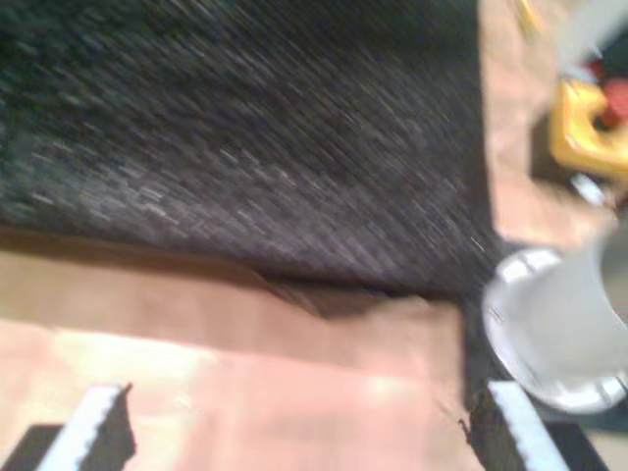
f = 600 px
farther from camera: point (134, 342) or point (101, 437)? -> Point (134, 342).
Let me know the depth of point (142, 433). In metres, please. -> 0.371m.
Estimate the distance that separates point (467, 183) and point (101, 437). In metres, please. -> 0.322m.
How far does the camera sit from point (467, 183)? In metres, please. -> 0.392m.
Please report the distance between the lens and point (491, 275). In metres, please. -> 0.366m.
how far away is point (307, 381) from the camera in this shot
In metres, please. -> 0.406m.
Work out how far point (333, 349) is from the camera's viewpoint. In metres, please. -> 0.419m.
